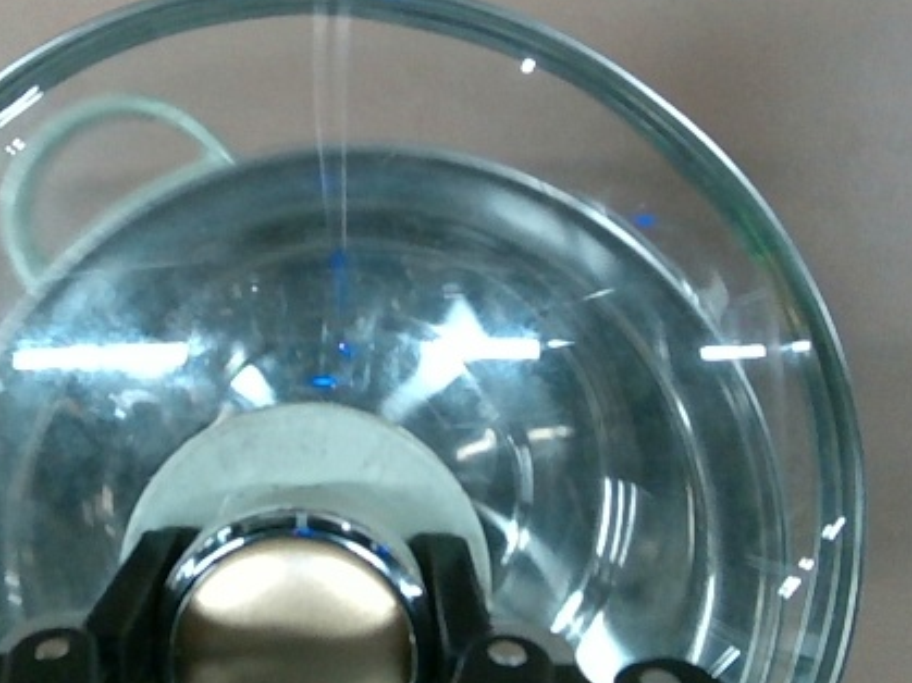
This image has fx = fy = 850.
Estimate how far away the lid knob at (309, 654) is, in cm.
13.2
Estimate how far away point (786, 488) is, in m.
0.189
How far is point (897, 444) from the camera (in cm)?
36.9
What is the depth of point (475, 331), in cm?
19.4
